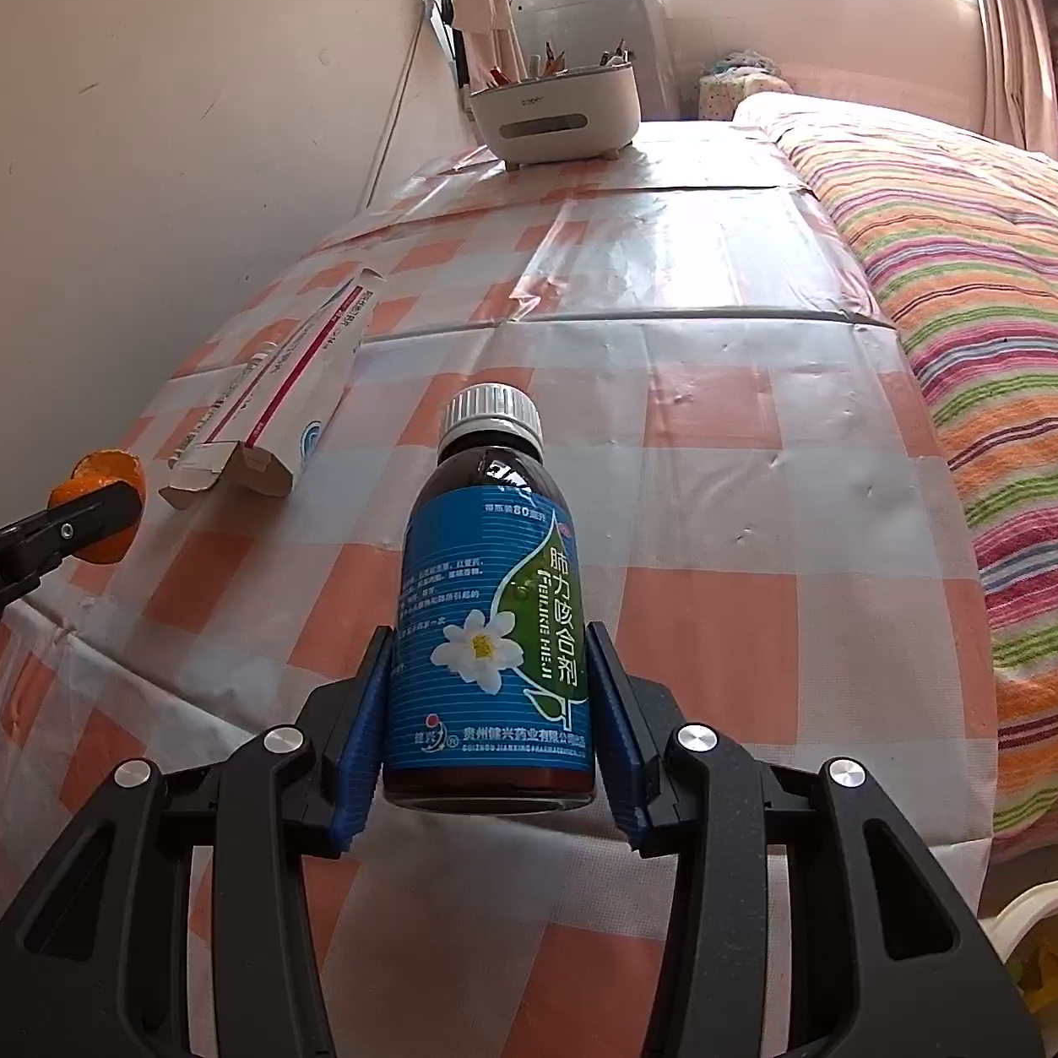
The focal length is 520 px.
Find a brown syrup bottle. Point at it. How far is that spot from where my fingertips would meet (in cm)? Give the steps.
Where the fingertips would meet: at (490, 658), depth ≈ 12.9 cm
Brown syrup bottle: at (493, 620), depth ≈ 9.6 cm
Forward = object depth − fingertip depth = 9.6 − 12.9 = -3.3 cm
Right of the fingertips ≈ 0.0 cm
Down from the fingertips ≈ -1.7 cm
Distance = √(forward² + right² + down²) = √((-3.3)² + 0.0² + (-1.7)²) = 3.7 cm
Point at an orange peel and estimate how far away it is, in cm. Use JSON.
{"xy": [105, 472], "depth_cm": 17.4}
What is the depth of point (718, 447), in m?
0.185
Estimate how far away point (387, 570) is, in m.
0.193
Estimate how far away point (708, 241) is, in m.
0.301
